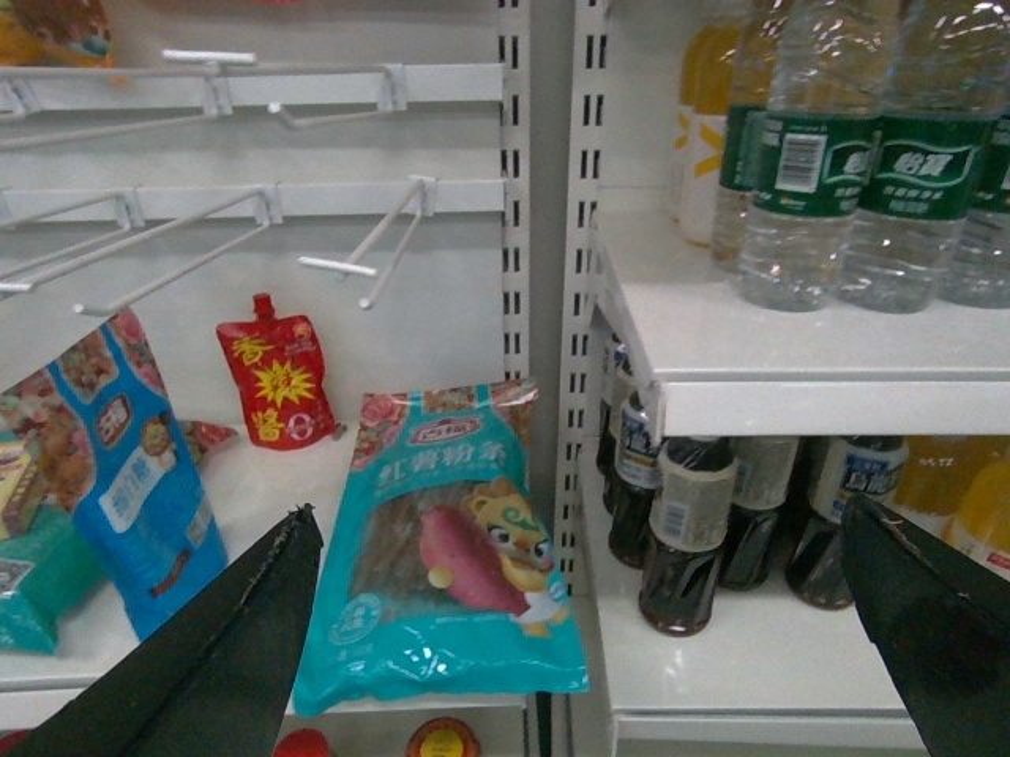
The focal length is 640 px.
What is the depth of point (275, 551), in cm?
8.5
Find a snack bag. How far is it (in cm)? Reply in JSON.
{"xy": [444, 595], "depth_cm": 46.1}
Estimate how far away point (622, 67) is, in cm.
58.0
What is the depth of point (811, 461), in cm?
53.7
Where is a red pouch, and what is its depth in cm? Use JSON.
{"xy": [272, 354], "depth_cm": 65.5}
